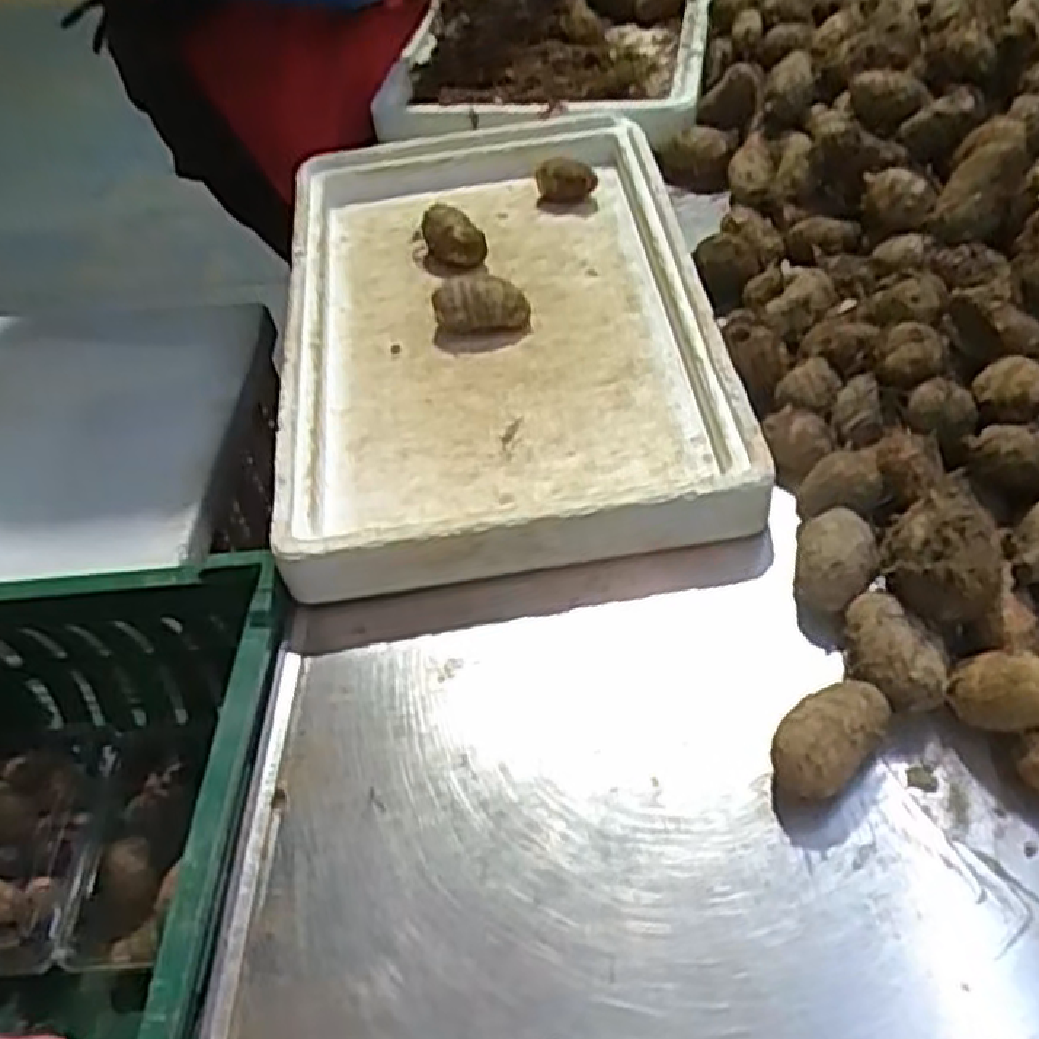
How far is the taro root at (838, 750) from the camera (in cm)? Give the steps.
Edges: (776, 790), (878, 689)
True span ≈ 7.1 cm
Span in the image = √((878 - 776)² + (790 - 689)²) = 144 px
Focal length ≈ 1060 px
Distance from the camera = focal length × true span / span in the image = 1060 × 7.1 / 144 = 52.3 cm
